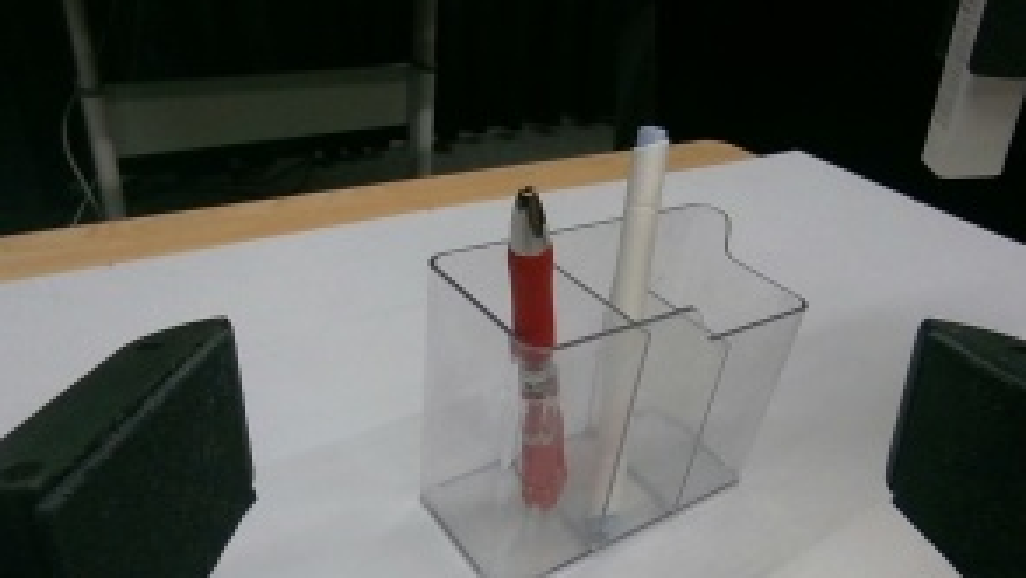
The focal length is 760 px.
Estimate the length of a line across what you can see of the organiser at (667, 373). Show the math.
True span ~ 13.3 cm
Edge pixels: (426, 431), (781, 363)
Span in pixels = sqrt((781 - 426)**2 + (431 - 363)**2) = 361 px
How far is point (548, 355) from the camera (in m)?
0.210
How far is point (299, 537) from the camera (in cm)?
28.0
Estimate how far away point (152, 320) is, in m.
0.384
